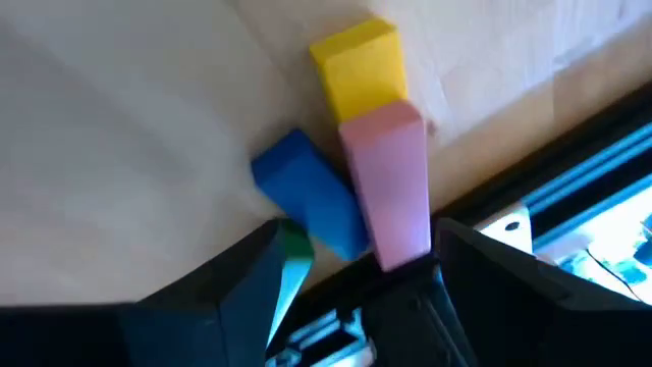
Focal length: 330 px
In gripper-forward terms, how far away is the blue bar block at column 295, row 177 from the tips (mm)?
I'd say 15 millimetres.
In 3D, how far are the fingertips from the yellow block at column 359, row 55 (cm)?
The yellow block at column 359, row 55 is 5.6 centimetres away.
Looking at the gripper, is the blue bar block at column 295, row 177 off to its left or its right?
Confirmed: left.
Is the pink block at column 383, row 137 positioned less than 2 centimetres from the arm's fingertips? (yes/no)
no
